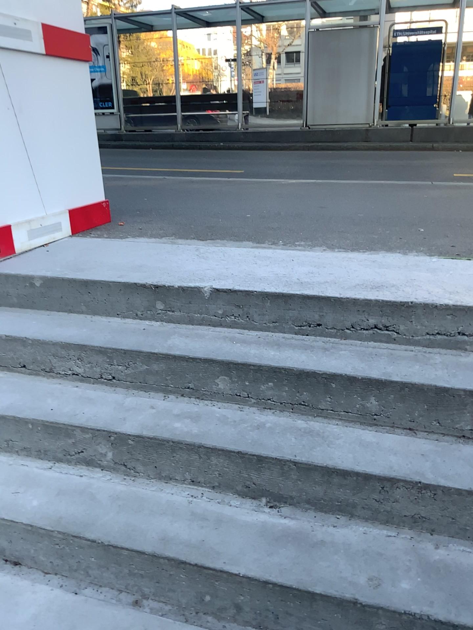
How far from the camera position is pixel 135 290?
2189 mm

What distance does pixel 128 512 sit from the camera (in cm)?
158

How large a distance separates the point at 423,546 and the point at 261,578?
17.8 inches

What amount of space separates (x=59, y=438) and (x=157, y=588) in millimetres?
612

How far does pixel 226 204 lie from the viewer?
378cm

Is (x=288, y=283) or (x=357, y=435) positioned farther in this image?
(x=288, y=283)

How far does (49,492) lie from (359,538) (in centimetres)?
97

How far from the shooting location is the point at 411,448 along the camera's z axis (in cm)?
156

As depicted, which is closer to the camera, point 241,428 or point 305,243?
point 241,428

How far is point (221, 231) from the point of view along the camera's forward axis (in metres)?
2.96

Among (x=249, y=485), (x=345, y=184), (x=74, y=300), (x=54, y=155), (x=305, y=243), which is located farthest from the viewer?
(x=345, y=184)

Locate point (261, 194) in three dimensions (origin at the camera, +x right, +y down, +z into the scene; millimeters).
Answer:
(207, -915, 4199)

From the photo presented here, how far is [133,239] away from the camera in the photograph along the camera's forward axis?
2758 mm

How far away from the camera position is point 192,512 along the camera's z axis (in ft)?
5.16

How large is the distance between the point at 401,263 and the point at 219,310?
0.83 meters

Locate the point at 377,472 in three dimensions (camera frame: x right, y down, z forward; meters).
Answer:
(0.40, 0.47, 1.49)

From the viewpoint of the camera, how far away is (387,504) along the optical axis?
1499 millimetres

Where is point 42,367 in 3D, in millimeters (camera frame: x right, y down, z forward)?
(-766, 232, 2066)

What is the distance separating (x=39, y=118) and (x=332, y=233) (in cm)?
171

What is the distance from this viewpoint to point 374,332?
191 centimetres

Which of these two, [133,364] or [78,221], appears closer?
[133,364]

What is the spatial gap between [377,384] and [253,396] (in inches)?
16.5

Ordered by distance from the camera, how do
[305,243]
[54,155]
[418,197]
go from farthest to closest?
[418,197], [54,155], [305,243]
